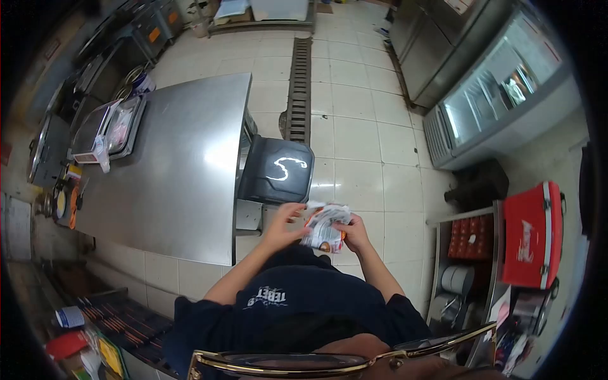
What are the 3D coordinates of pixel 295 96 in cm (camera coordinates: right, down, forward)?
(-1.3, -81.8, 154.5)

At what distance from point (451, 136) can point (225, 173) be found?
1612 millimetres

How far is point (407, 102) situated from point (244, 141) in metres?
1.595

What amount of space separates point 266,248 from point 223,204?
0.668 feet

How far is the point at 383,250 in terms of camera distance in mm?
1287

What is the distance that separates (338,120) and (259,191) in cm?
98.9

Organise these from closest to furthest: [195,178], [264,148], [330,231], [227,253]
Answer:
1. [330,231]
2. [227,253]
3. [195,178]
4. [264,148]

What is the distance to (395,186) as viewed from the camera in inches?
55.30

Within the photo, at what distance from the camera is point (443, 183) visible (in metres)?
1.399

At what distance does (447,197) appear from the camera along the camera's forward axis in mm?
1277

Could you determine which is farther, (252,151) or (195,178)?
(252,151)

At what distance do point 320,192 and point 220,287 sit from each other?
3.637 ft

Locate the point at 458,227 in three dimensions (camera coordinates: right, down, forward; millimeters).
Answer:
(1174, 264, 1043)

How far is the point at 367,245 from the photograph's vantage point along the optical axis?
0.449 meters

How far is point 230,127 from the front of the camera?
58.6 cm

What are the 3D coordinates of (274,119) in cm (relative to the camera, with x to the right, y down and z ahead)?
(-17.6, -58.2, 150.1)

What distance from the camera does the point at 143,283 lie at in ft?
3.891

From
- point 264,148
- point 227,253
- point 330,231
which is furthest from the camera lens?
point 264,148

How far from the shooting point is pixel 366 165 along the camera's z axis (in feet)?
4.782

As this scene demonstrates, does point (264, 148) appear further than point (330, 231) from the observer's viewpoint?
Yes

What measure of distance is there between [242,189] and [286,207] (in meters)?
0.510

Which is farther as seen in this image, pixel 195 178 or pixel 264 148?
pixel 264 148

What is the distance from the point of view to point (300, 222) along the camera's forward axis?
1.618ft
